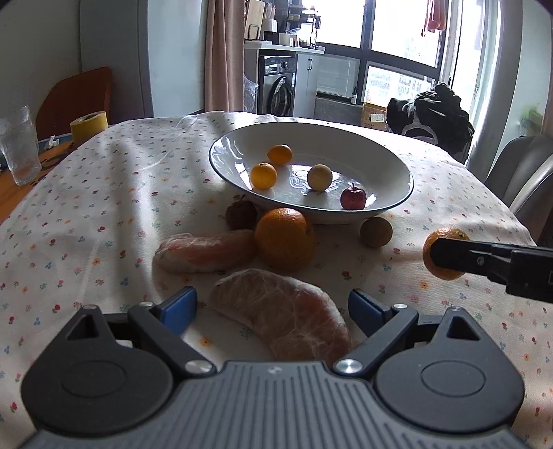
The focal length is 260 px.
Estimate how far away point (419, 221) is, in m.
0.234
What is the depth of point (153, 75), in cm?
74.5
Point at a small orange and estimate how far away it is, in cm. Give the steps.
Location: (263, 177)
Endpoints: (250, 176), (277, 176)
Apparent span = 277 - 250 = 27 px
True span ≈ 2.6 cm
Distance = focal length × true span / apparent span = 260 × 2.6 / 27 = 25.0 cm
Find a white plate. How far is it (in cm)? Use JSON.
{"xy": [356, 159], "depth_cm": 29.2}
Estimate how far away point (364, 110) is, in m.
2.071
